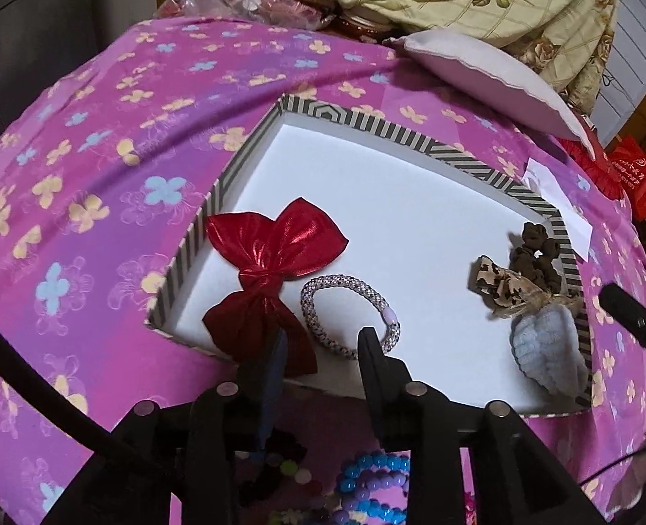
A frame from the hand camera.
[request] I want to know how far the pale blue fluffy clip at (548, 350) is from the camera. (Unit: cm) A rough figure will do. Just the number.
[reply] 15
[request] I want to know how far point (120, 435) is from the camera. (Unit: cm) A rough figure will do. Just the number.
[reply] 5
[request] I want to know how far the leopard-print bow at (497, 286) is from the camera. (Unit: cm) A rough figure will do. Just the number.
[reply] 18
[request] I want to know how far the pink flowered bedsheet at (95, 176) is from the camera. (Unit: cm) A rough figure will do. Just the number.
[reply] 18
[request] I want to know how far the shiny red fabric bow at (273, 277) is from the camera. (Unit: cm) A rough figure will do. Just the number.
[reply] 16
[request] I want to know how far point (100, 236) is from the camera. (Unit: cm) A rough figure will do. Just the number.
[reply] 17
